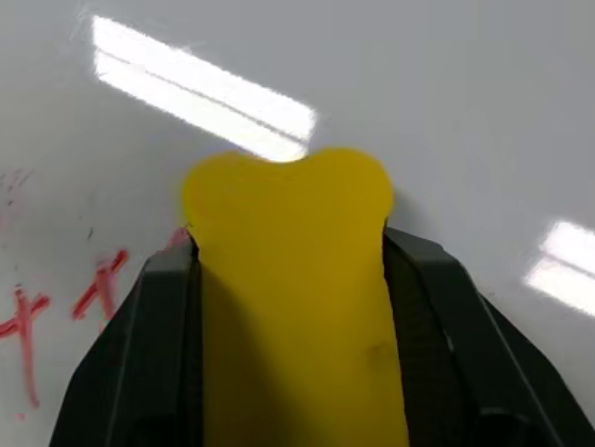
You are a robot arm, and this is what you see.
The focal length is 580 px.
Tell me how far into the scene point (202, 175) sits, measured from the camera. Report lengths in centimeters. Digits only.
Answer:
10
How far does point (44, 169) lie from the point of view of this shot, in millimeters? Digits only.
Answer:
133
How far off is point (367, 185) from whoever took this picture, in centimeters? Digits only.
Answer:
10
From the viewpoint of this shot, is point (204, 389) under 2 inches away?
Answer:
nope
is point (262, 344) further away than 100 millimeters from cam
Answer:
nope
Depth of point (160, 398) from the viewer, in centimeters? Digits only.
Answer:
6
